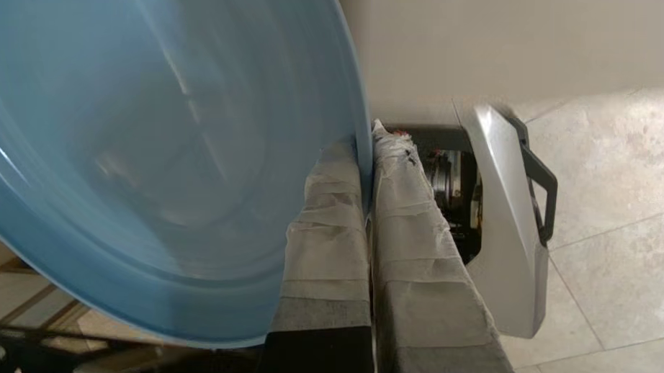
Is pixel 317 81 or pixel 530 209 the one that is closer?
pixel 317 81

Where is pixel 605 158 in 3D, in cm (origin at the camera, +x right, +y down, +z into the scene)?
(60.7, -6.2, 103.1)

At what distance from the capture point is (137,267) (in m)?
0.216

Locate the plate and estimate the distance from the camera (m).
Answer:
[102,119], 0.207 m

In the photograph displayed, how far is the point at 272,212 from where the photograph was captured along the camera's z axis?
0.195 meters

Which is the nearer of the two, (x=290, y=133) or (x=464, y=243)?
(x=290, y=133)

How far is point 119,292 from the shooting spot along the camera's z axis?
0.207 metres

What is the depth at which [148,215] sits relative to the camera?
21.7 centimetres

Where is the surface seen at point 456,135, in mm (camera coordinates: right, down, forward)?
(239, -99, 889)

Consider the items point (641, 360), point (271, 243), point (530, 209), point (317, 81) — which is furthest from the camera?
point (641, 360)

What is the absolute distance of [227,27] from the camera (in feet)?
0.569

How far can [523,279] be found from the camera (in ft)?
3.120

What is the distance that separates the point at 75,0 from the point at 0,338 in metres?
0.491

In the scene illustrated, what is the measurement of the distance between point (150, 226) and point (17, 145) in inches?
2.68

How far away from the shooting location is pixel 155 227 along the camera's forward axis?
217 mm

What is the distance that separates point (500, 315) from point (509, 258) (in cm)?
15.4

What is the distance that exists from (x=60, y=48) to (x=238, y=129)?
0.084 m

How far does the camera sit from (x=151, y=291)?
0.691 feet
